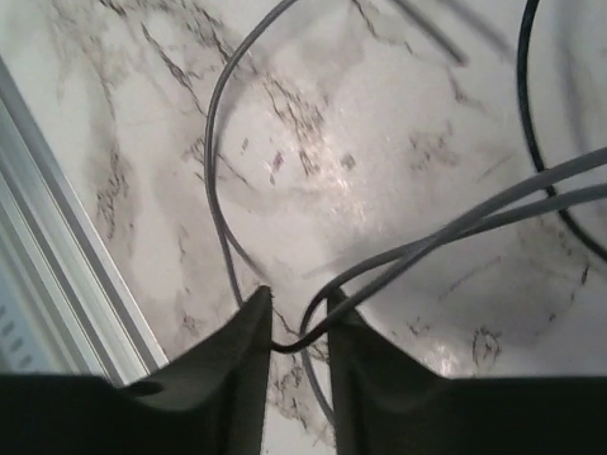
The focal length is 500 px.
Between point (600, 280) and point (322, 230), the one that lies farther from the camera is point (322, 230).
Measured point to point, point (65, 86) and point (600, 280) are twenty-two centimetres apart.
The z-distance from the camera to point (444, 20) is fourteen centimetres.
